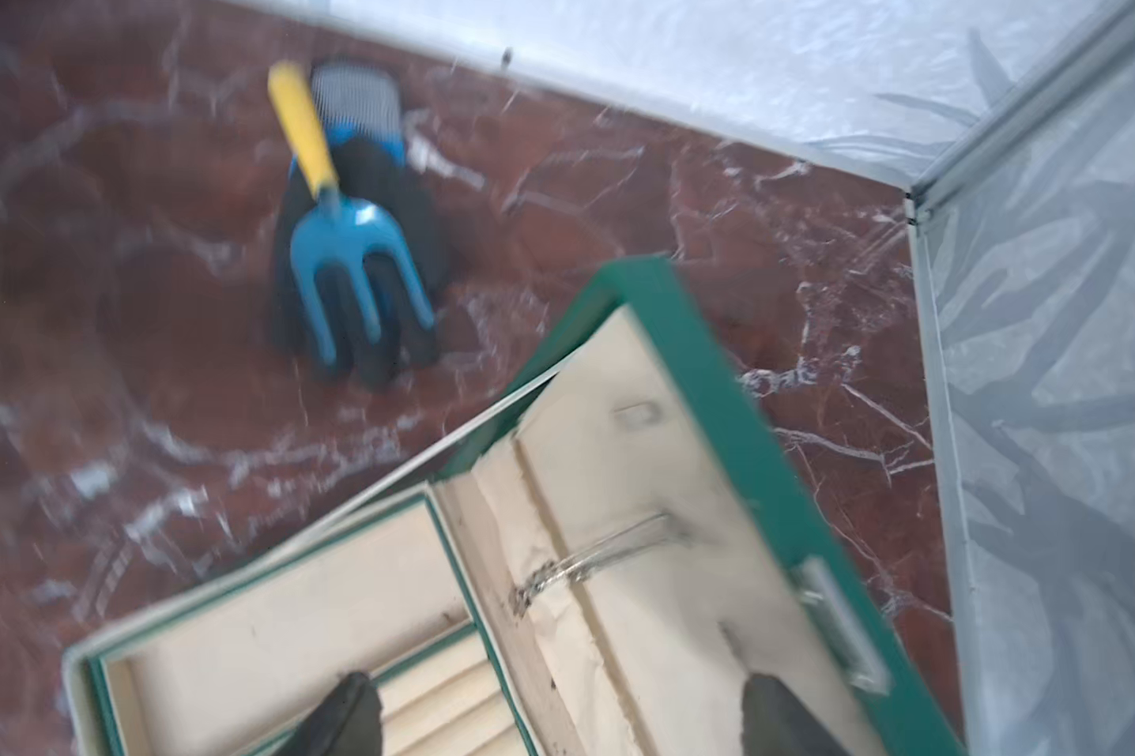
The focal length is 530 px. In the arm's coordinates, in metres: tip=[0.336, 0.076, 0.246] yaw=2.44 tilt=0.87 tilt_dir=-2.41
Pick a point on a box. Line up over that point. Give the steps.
Box: pixel (563, 593)
Going straight down, the gripper lands at: (501, 652)
Gap right in the picture ≈ 0.025 m
Gap up in the picture ≈ 0.023 m
Picture right, in the arm's axes = (cos(yaw), sin(yaw)) = (cos(2.44), sin(2.44)) = (-0.764, 0.645)
Picture up, in the arm's axes = (-sin(yaw), cos(yaw)) = (-0.645, -0.764)
Move = gap right × picture right + gap up × picture up = 0.025 × (-0.764, 0.645) + 0.023 × (-0.645, -0.764) = (-0.034, -0.001) m
New position = tip + move = (0.336, 0.076) + (-0.034, -0.001) = (0.302, 0.075) m
Length of the move = √((-0.034)² + (-0.001)²) = 0.034 m
Lined up already (within 0.02 m)? 0.034 ≥ 0.02, so no
